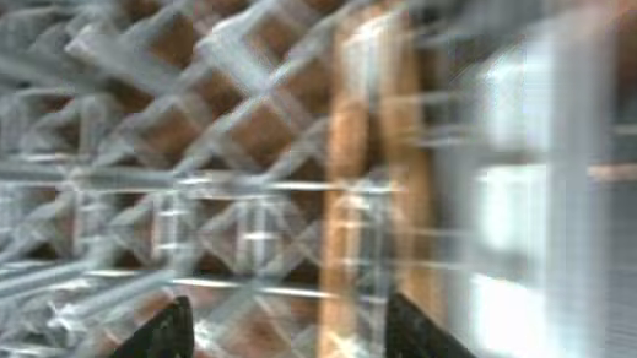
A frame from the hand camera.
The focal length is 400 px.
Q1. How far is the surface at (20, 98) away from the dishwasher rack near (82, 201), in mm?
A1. 79 mm

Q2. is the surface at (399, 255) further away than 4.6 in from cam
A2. yep

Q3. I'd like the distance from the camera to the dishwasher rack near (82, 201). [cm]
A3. 22.7 cm

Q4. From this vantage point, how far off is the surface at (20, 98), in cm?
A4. 23.5 cm

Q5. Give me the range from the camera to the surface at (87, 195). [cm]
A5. 22.8 cm

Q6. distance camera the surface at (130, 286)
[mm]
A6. 184 mm

